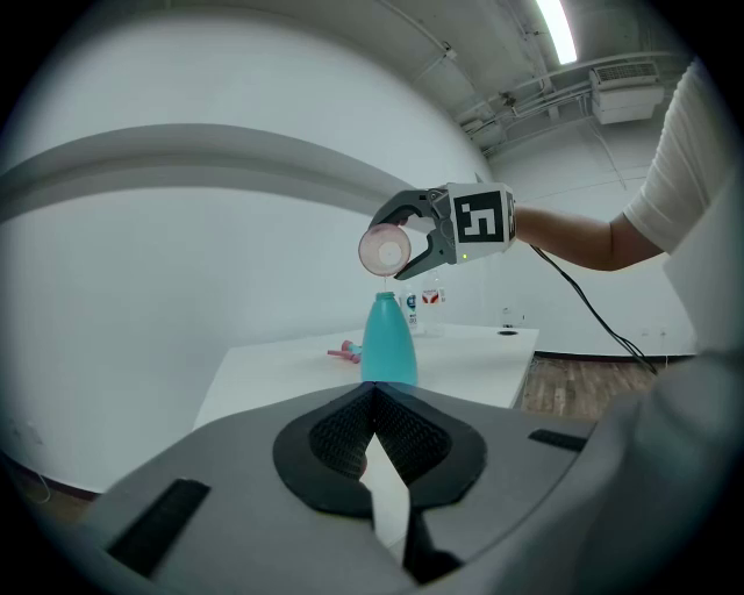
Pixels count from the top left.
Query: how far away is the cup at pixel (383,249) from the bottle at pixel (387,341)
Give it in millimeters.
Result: 134
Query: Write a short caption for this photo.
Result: Gripper tilting a cup over a teal bottle
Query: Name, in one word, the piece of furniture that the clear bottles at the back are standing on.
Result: Table
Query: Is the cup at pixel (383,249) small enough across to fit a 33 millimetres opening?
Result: Nope.
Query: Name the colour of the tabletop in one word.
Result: White
